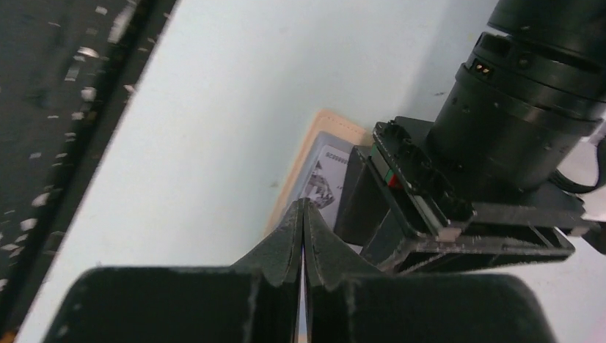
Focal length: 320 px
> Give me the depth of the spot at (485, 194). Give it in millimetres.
130 millimetres
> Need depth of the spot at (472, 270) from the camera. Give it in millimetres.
156 millimetres
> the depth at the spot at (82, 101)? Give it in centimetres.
14 centimetres
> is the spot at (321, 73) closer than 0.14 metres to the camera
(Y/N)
N
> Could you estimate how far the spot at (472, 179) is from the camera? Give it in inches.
5 inches
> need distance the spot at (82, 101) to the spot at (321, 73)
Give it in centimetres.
12 centimetres
